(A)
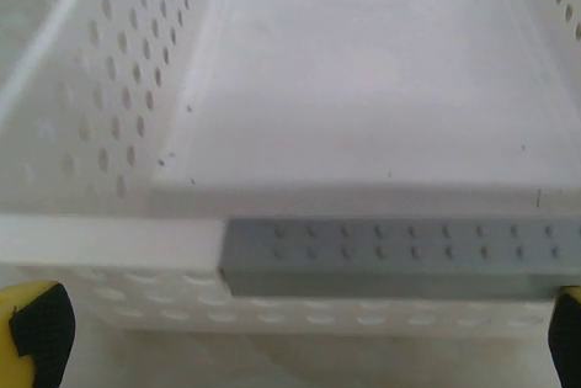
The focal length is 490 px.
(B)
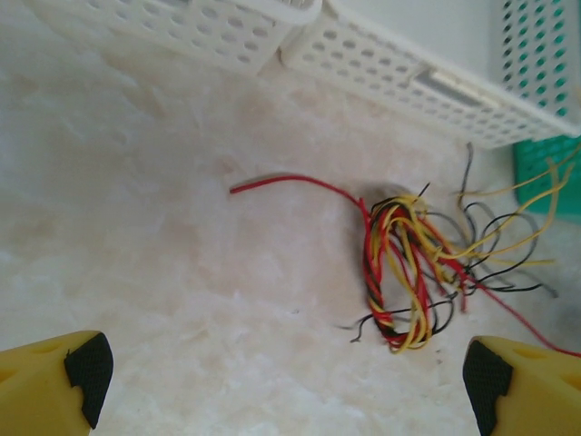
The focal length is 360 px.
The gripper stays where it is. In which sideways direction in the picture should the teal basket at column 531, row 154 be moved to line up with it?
Left
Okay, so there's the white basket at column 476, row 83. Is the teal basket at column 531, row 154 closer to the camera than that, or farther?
Farther
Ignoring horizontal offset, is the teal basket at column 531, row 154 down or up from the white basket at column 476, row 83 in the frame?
Down
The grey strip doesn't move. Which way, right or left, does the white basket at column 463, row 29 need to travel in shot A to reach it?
Left
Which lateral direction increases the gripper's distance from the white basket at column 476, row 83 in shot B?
Left
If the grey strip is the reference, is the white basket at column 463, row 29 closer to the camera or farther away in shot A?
Farther
